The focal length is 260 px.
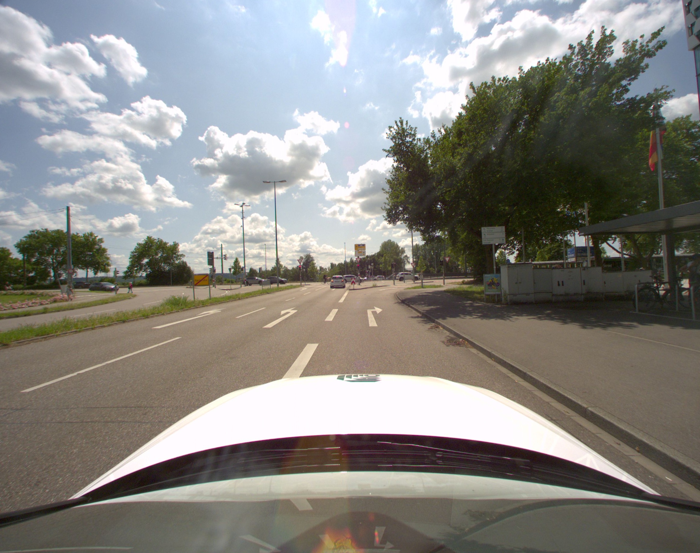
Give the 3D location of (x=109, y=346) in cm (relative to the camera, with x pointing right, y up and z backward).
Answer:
(-547, -158, -584)

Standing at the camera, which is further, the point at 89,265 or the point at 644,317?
the point at 89,265

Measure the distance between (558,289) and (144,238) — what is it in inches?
3762

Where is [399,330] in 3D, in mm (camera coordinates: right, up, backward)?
(1230, -1520, -7194)

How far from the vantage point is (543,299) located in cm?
1039

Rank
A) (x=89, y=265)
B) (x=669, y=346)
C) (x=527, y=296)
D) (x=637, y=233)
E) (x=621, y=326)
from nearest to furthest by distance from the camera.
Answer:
(x=669, y=346) < (x=621, y=326) < (x=637, y=233) < (x=527, y=296) < (x=89, y=265)

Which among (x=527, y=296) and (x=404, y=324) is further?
(x=527, y=296)

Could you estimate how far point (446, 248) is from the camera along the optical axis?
20.6 metres

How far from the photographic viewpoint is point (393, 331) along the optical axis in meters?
6.94

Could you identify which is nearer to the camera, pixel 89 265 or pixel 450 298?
pixel 450 298

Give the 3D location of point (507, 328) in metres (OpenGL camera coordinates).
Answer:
(3.74, -1.29, -6.44)

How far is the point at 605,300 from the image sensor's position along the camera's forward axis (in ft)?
34.3

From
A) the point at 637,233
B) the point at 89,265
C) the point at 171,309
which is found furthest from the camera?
the point at 89,265

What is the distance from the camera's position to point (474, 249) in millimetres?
33541

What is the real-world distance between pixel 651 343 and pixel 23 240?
120768 mm

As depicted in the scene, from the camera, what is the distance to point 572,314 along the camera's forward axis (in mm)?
7480

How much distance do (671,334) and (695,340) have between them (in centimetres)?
46

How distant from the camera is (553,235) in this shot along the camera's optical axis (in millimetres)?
34259

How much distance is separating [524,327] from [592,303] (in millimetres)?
5447

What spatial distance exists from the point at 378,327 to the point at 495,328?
9.82 feet

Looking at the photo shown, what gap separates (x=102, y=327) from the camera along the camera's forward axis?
813cm

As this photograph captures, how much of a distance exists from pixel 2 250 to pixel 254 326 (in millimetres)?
120248

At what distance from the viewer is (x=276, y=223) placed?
29490 mm
